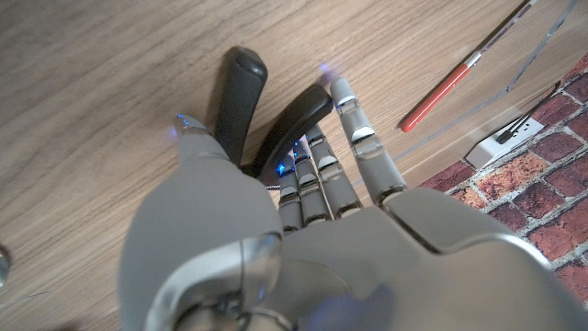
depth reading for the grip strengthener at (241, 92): 0.108 m
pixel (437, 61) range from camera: 0.185 m
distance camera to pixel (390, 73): 0.168 m
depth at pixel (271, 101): 0.137 m
